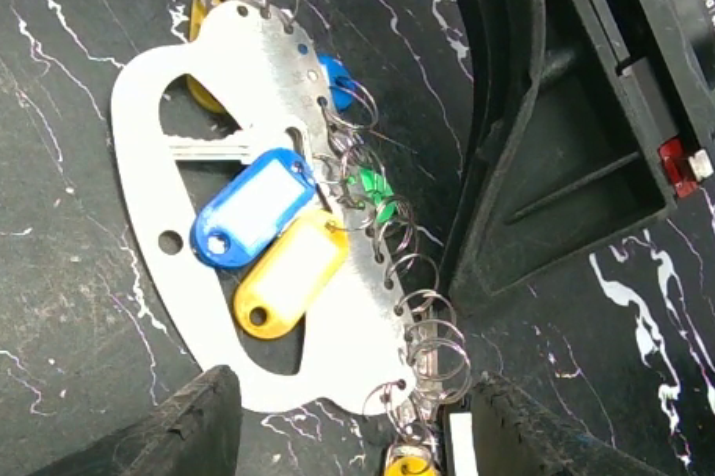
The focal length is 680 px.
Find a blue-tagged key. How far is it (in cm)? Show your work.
Pixel: (250, 215)
Opposite edges: (228, 185), (278, 235)
Apparent span = sqrt((278 - 228)^2 + (235 - 185)^2) = 71 px
True span ≈ 2.2 cm
Distance from the camera = focal length * true span / apparent span = 680 * 2.2 / 71 = 21.1 cm
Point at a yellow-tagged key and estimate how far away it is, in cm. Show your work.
Pixel: (295, 270)
Opposite edges: (248, 330), (336, 217)
Apparent span = sqrt((336 - 248)^2 + (330 - 217)^2) = 143 px
True span ≈ 4.9 cm
Distance from the camera = focal length * true span / apparent span = 680 * 4.9 / 143 = 23.3 cm
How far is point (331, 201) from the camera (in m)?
0.236
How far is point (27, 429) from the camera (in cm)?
17.6
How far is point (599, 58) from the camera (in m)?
0.208
